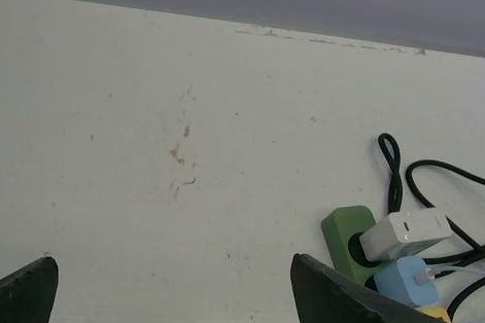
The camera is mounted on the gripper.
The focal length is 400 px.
<question>Bucketing x into two bins where bin 0 is the left half, which does the blue plug located at (397, 284) fall in, column 1 or column 0?
A) column 0 B) column 1</question>
<answer>B</answer>
<question>If objects in the photo were listed from top to bottom, which of the blue plug located at (397, 284) or the white adapter located at (402, 234) would come earlier?
A) the blue plug B) the white adapter</question>
<answer>B</answer>
<question>If air were blown at the blue plug located at (397, 284) from the photo's middle outward, which way would the blue plug located at (397, 284) be pushed, left or right?
A) left B) right</question>
<answer>B</answer>
<question>After mirroring the image top-to-bottom, which would appear higher, the white adapter located at (402, 234) or the blue plug located at (397, 284)?
A) the white adapter B) the blue plug</question>
<answer>B</answer>
